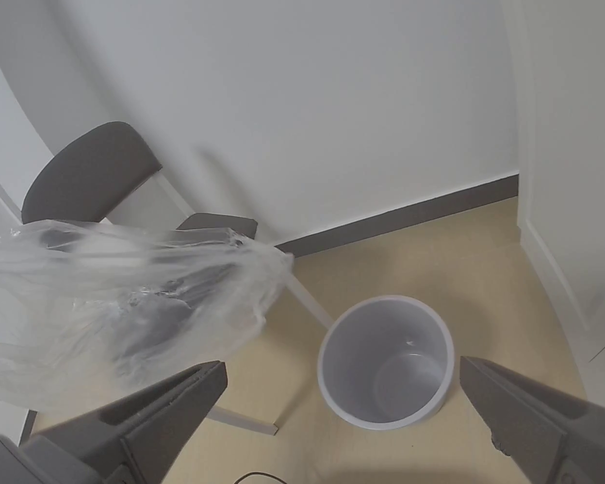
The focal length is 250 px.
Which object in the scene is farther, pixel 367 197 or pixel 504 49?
pixel 367 197

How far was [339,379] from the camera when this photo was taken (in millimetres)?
431

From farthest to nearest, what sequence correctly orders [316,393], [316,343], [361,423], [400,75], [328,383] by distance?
[316,343]
[316,393]
[400,75]
[328,383]
[361,423]

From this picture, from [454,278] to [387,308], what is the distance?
322mm

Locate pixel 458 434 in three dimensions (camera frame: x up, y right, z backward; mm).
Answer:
(-401, 306, -376)

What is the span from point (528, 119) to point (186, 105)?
862mm

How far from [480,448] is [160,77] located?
1213 mm

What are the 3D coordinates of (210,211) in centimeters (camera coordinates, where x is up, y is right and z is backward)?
(11.5, -36.0, -96.6)

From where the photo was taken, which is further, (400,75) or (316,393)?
(316,393)

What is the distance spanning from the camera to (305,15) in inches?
18.44

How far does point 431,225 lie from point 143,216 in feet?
3.21

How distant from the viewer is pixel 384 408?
48.9cm

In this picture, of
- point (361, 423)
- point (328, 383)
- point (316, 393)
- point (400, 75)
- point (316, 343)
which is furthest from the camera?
point (316, 343)

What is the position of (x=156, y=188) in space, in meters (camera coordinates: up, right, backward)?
(0.151, -0.422, -0.674)

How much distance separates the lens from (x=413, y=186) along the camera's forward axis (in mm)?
738

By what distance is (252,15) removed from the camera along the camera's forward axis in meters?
0.48

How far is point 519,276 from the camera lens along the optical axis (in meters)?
0.51

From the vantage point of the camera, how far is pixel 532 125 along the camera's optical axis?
0.31 meters

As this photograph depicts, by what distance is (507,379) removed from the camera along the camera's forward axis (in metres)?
0.06

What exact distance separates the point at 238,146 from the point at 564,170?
2.645 feet

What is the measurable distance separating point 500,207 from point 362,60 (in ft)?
2.08

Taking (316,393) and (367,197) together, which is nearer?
(316,393)

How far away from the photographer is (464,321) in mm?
532
